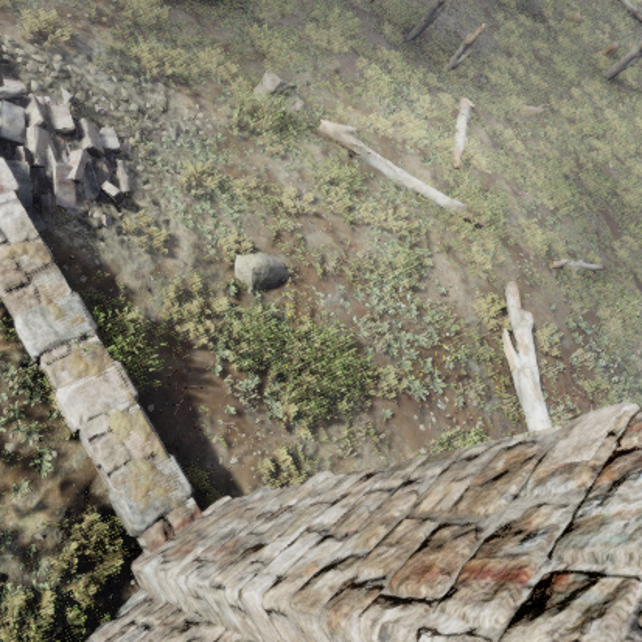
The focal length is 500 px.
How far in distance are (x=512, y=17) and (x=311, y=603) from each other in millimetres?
27773

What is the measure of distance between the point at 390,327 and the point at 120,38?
8774 mm

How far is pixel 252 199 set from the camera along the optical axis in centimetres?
1053

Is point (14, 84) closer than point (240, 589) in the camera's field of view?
No

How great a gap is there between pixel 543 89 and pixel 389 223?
14239 mm

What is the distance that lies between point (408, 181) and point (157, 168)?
20.8 feet

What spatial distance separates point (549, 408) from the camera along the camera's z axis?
11.0 meters

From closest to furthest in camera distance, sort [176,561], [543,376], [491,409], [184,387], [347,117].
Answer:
[176,561] → [184,387] → [491,409] → [543,376] → [347,117]

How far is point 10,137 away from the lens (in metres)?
7.26

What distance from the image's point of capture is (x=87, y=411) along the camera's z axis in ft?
20.5

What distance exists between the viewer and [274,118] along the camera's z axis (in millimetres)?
11310

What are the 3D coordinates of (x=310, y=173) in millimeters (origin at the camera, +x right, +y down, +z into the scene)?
(-300, -3554, 11616)

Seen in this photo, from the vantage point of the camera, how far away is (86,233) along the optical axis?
25.8 ft

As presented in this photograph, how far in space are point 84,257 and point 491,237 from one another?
385 inches

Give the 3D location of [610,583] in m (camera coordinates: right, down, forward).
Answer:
(0.75, 0.68, 1.45)

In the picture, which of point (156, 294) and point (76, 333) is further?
point (156, 294)

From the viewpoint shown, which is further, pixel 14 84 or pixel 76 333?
pixel 14 84

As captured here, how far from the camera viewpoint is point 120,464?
6291 mm

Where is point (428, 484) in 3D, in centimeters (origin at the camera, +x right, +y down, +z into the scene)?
(56, 86, 283)

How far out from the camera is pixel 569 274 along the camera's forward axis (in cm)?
1419

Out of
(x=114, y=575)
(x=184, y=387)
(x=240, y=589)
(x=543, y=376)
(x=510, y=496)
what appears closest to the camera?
(x=510, y=496)

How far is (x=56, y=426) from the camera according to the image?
255 inches

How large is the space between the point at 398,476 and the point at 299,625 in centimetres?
108
